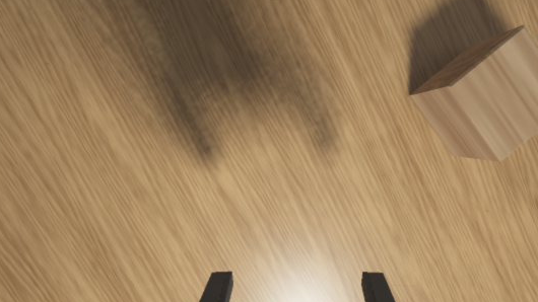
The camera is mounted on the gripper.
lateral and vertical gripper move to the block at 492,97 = right 10.6 cm and up 7.4 cm
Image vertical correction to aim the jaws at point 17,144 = up
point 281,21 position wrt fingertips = left 1.1 cm, up 11.0 cm and forward 11.5 cm
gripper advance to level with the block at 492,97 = 5.7 cm
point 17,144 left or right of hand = left
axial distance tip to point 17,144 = 7.4 cm
